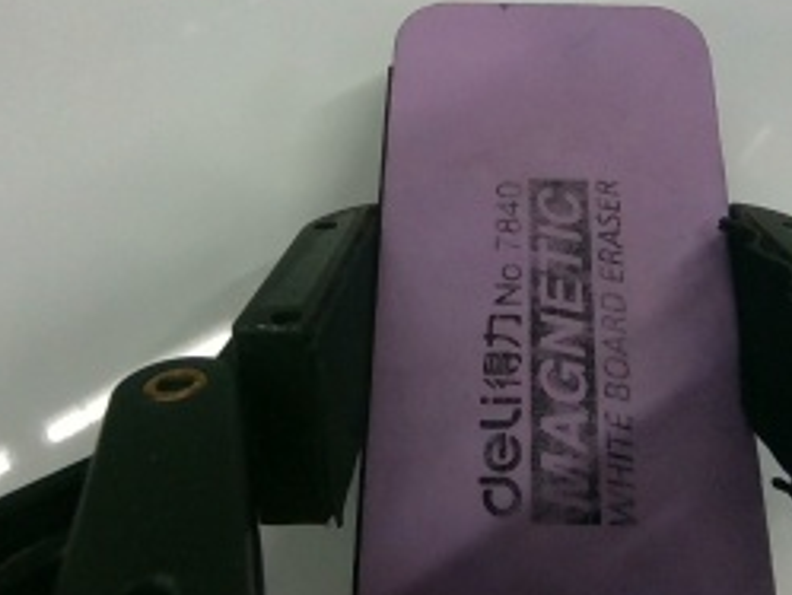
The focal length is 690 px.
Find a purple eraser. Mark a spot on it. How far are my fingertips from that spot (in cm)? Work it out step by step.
Where the fingertips would meet: at (545, 282), depth: about 11.4 cm
Purple eraser: at (564, 497), depth: about 7.8 cm
Ahead = object depth - fingertip depth = 7.8 - 11.4 = -3.6 cm
Right of the fingertips: about -0.1 cm
Down from the fingertips: about 2.2 cm
Straight-line distance = sqrt(ahead^2 + right^2 + down^2) = sqrt((-3.6)^2 + (-0.1)^2 + 2.2^2) = 4.2 cm
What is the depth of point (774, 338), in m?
0.08
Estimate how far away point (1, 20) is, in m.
0.14
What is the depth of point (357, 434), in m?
0.08
